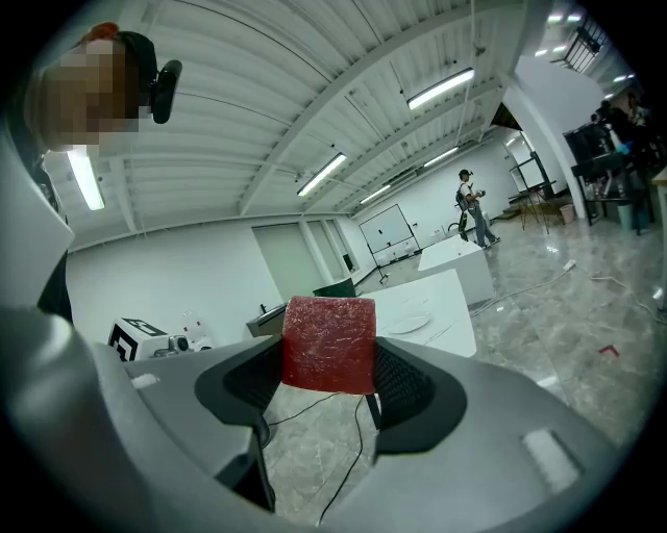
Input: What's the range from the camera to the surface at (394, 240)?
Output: 3.992 m.
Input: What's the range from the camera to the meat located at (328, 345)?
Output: 0.095 m.
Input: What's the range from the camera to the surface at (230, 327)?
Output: 2.298 m.
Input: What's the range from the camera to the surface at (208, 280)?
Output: 2.287 m.
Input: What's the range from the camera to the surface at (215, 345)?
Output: 2.000 m.
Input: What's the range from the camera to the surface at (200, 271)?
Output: 2.222 m.
